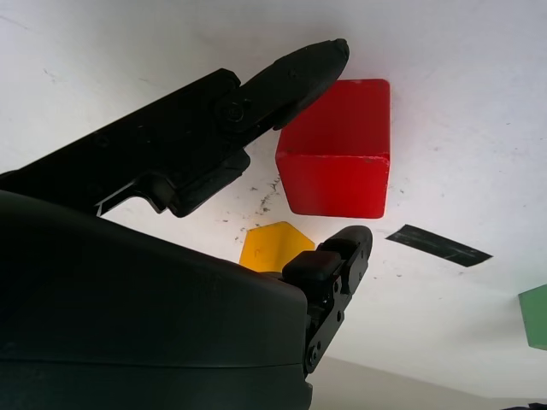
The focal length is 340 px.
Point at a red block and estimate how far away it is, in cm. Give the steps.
Position in the image: (337, 145)
Endpoints: (277, 148), (390, 148)
Span in pixels = 390 - 277 = 113 px
True span ≈ 4.7 cm
Depth = focal length · true span / span in pixels = 340 · 4.7 / 113 = 14.1 cm
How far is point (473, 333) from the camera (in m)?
0.444
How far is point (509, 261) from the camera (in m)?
0.274
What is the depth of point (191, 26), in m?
0.155
